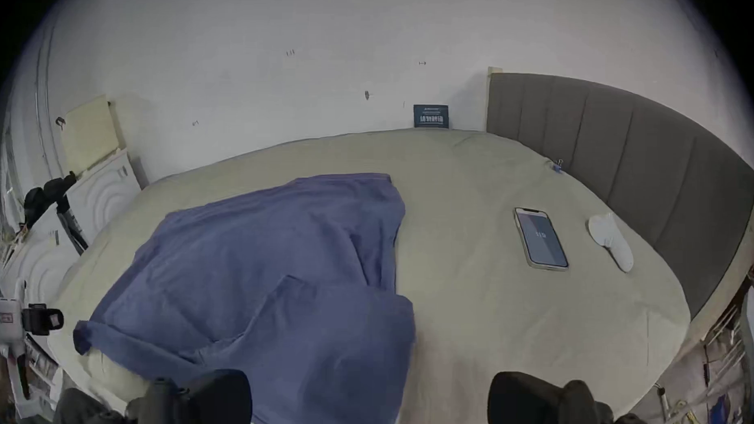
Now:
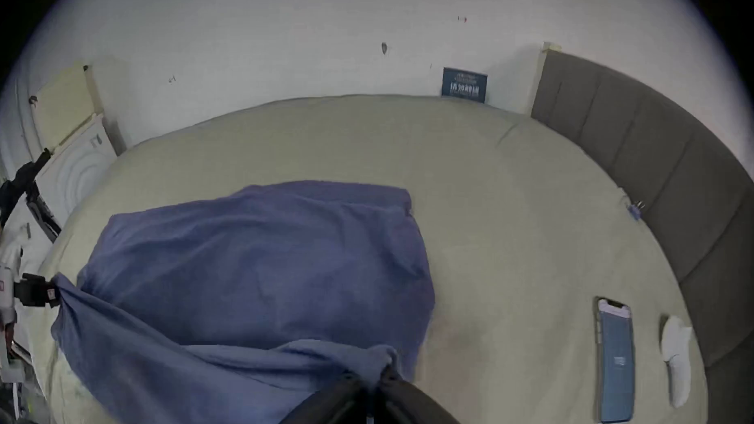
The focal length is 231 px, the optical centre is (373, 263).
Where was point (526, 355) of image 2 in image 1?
[462, 226]
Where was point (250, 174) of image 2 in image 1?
[289, 179]
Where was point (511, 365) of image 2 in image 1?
[454, 230]
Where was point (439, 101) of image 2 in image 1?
[412, 130]
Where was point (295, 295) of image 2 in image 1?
[335, 210]
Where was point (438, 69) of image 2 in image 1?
[409, 107]
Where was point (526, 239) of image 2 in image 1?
[461, 187]
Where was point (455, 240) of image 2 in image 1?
[416, 190]
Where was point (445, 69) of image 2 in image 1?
[415, 106]
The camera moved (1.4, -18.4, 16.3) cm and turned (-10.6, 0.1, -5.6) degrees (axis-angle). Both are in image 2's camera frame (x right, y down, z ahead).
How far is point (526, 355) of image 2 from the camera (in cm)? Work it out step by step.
In image 1: (462, 226)
Lens distortion: too large to triangulate
Depth ≈ 16.2 cm
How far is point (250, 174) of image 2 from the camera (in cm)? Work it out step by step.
In image 1: (289, 179)
Lens distortion: too large to triangulate
Depth ≈ 33.6 cm
